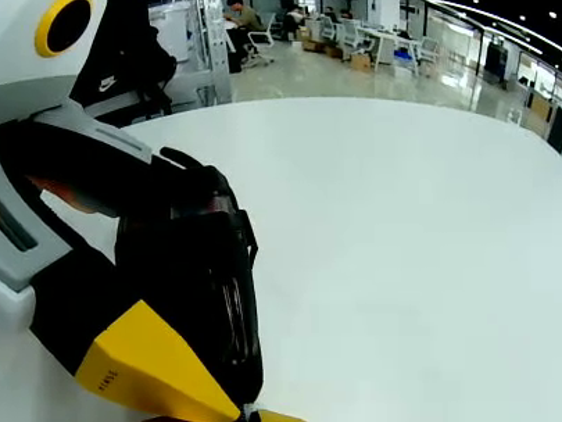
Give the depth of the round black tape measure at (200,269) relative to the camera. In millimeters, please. 92
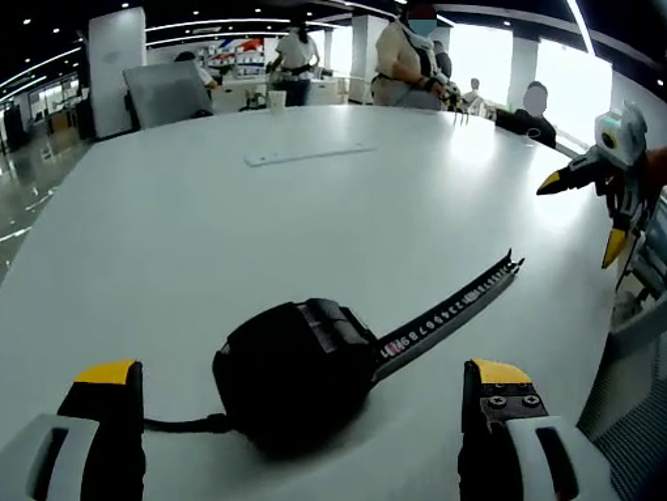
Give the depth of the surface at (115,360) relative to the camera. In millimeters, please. 159
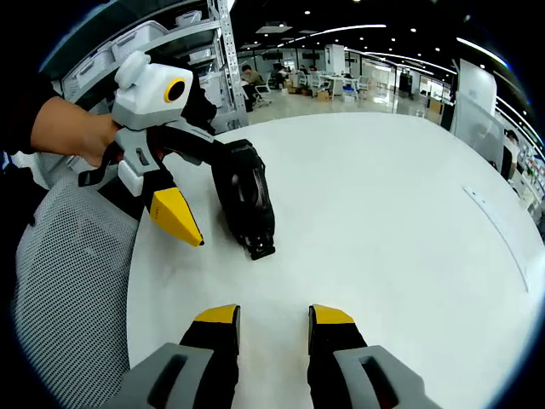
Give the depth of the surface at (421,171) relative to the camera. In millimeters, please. 230
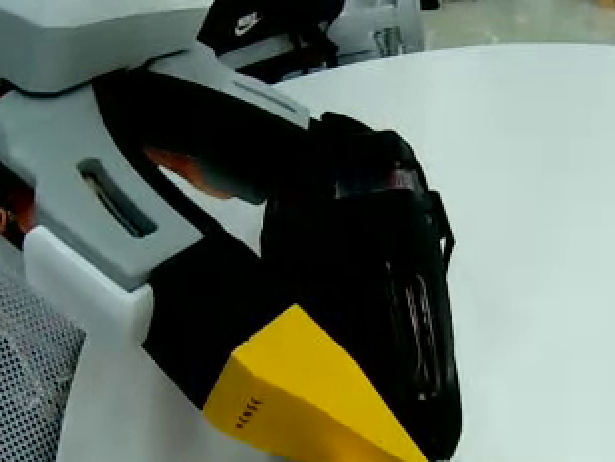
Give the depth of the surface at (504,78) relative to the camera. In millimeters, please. 316
